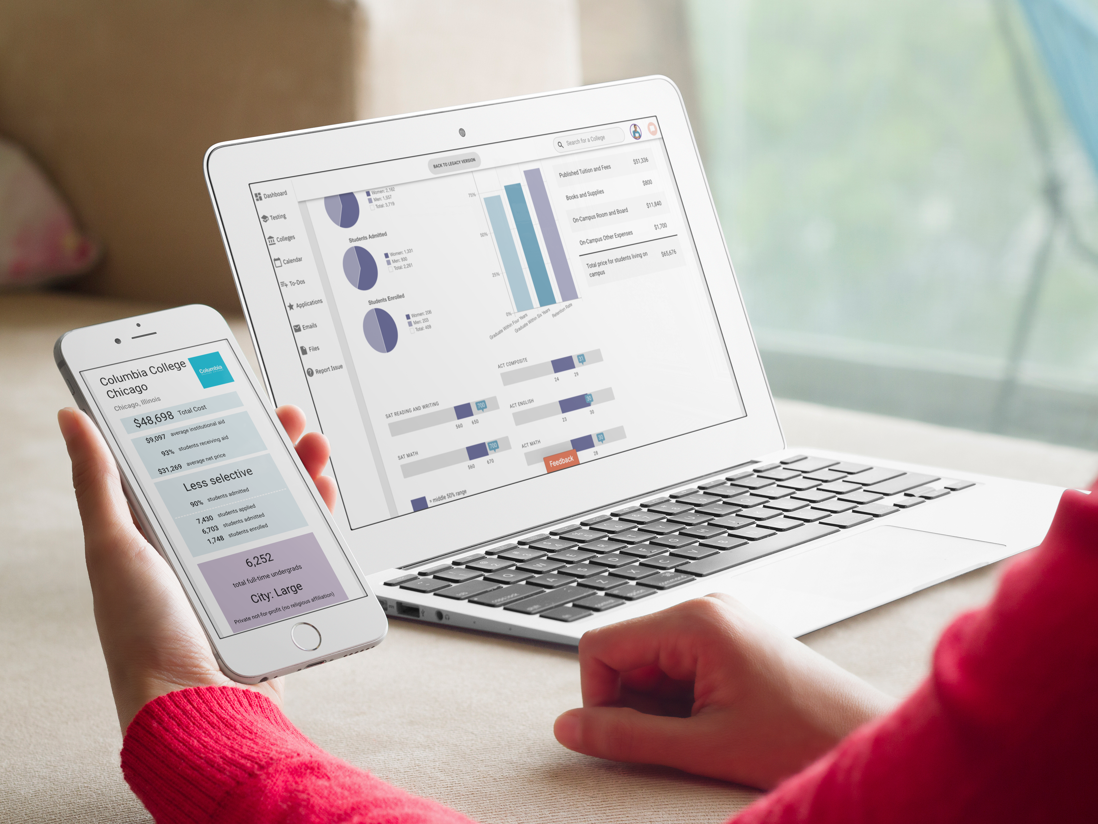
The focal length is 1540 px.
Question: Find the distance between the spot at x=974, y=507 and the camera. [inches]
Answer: 25 inches

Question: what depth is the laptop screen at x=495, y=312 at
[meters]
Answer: 0.66 meters

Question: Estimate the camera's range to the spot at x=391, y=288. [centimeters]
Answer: 64 centimeters

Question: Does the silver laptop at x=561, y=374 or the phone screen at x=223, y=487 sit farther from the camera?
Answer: the silver laptop

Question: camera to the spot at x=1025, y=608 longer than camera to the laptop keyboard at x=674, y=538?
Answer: no

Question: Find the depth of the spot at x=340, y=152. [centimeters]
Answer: 64 centimeters

